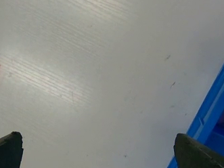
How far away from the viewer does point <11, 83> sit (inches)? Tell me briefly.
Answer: Point <11, 83> appears at a camera distance of 15.9 in.
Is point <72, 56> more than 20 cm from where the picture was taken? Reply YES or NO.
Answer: YES
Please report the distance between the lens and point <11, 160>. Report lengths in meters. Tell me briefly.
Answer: Looking through the camera, point <11, 160> is about 0.131 m away.
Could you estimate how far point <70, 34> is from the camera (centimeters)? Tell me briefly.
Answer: From the lens, point <70, 34> is about 37.3 cm away.
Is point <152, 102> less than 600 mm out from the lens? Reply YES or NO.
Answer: YES
